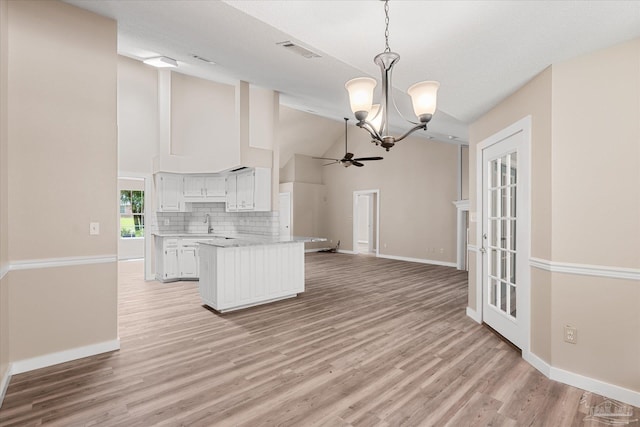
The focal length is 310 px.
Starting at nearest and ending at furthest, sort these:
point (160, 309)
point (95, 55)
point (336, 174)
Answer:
point (95, 55) → point (160, 309) → point (336, 174)

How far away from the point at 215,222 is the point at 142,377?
4.52 m

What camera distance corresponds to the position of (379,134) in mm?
2480

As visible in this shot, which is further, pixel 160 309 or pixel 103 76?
pixel 160 309

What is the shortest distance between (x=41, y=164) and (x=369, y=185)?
27.9 ft

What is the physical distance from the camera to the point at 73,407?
2090 millimetres

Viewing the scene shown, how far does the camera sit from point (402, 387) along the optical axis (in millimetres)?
2375

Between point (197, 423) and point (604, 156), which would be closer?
point (197, 423)

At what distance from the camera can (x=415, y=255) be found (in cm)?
883

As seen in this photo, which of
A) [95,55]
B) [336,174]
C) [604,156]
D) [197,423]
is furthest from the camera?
[336,174]

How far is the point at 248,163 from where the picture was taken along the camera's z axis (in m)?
5.38

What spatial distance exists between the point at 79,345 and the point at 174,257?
10.5 ft

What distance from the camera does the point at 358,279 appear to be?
6348 mm

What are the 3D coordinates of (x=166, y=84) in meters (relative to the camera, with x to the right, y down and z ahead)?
(-2.97, -2.50, 6.08)

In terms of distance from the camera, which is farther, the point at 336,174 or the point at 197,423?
the point at 336,174

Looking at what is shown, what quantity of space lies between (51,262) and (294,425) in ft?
7.95

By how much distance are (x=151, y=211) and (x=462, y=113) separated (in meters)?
5.78

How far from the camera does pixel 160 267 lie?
5941 mm

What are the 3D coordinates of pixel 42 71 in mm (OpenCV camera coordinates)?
(-2330, -1192, 2637)

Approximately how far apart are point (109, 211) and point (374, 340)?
2.91m

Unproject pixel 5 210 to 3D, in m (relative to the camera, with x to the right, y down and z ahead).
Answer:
(-2.43, -0.02, 2.42)

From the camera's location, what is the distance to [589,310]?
94.0 inches

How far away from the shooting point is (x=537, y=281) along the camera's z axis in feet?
8.89
